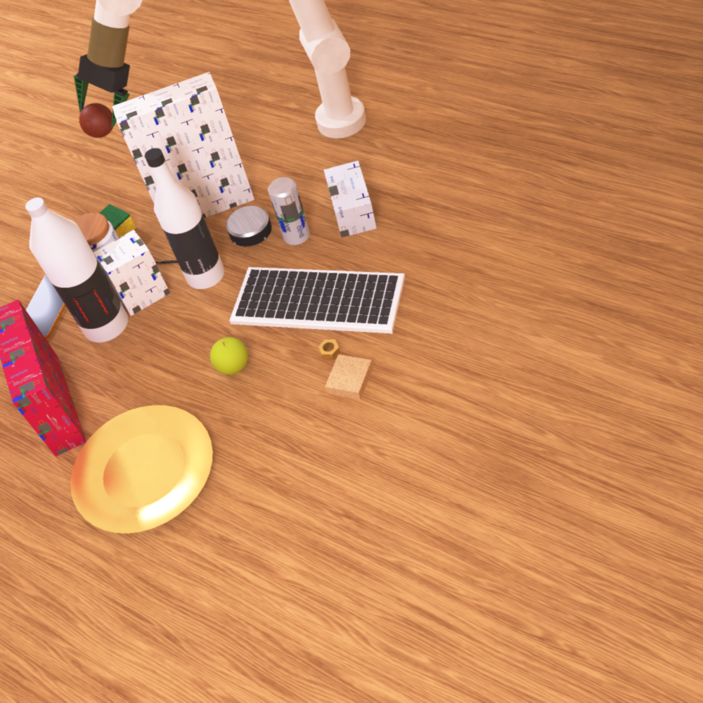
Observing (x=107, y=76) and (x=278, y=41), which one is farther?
(x=278, y=41)

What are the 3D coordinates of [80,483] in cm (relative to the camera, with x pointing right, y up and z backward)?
(-44.4, -21.6, -155.0)

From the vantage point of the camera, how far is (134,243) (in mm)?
1717

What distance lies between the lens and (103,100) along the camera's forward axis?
2213mm

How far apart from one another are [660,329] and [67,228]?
39.18 inches

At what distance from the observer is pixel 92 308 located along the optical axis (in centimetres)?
167.8

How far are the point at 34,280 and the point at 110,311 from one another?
268mm

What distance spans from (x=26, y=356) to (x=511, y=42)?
1248mm

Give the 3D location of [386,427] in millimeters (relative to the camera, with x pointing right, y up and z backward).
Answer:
(56, -123, -1530)

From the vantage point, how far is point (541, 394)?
151.9 cm

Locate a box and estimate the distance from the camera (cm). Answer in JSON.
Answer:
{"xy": [132, 272], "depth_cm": 171.3}

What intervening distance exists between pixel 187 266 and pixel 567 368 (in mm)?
709

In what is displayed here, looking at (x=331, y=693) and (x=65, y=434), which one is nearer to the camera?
(x=331, y=693)

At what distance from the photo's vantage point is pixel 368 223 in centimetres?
179.2

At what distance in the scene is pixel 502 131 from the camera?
191.4 centimetres

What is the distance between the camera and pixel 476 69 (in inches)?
80.70

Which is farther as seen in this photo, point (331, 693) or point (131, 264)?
point (131, 264)

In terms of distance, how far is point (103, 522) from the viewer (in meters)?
1.50
